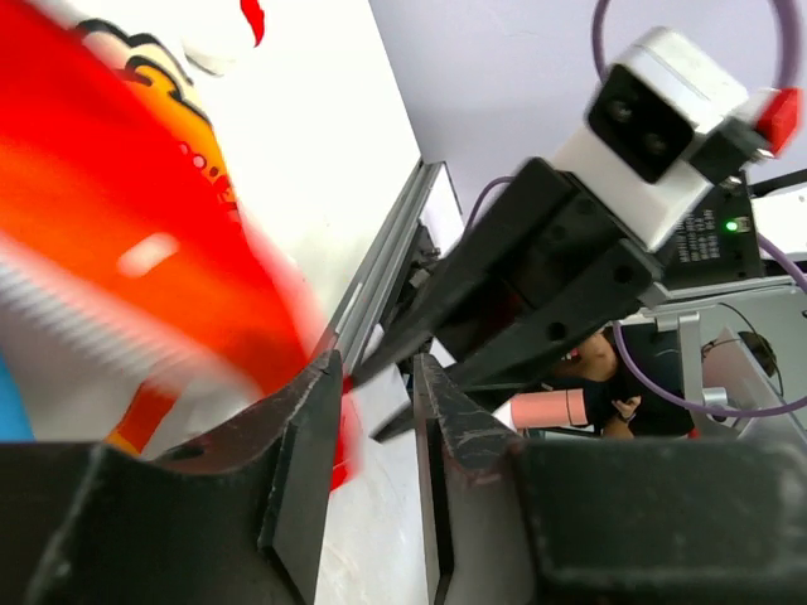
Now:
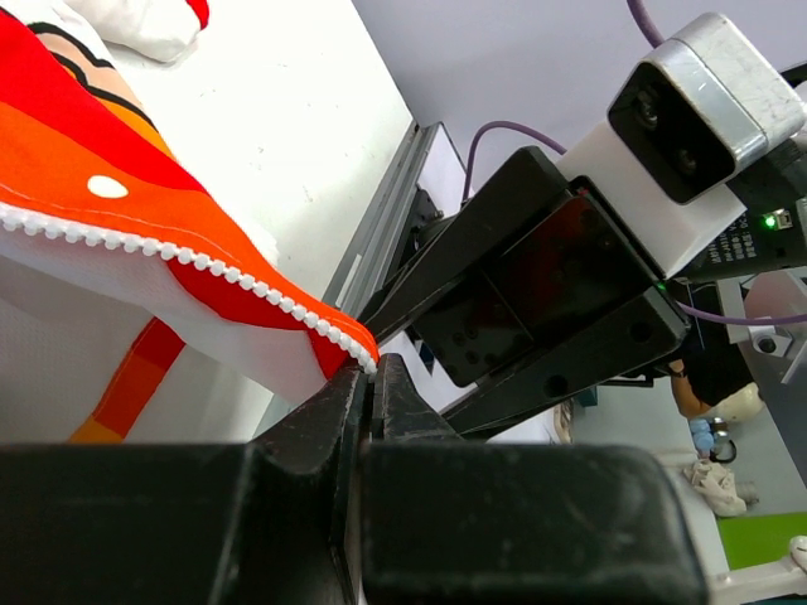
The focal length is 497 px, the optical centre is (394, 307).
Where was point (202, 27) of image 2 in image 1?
[256, 44]
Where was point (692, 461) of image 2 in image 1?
hidden
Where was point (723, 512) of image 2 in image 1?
hidden
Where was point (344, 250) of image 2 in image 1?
[351, 279]
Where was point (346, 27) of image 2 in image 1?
[373, 59]
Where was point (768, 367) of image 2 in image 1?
[716, 435]
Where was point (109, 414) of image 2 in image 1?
[129, 430]
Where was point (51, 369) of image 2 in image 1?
[79, 378]
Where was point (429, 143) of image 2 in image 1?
[432, 180]
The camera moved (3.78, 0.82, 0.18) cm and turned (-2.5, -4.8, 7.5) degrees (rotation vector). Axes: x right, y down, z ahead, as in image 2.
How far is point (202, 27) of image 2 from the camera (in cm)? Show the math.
Same point in image 1: (256, 44)
Lens distortion: small
With the camera's turn undone = (256, 44) rotated by (2.5, 4.8, -7.5) degrees = (263, 40)
Disparity in x = 263 - 202 = 61 px
Pixels from centre = 263 - 394 = -131 px
Depth = (focal length * move right - pixels from centre * move ahead) / disparity = (497 * 3.78 - (-131) * 0.18) / 61 = (1878.66 - (-23.58)) / 61 = 1902.24 / 61 = 31.2 cm
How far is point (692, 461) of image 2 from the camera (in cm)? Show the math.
Same point in image 1: hidden, so can't triangulate
Depth: about 231.1 cm
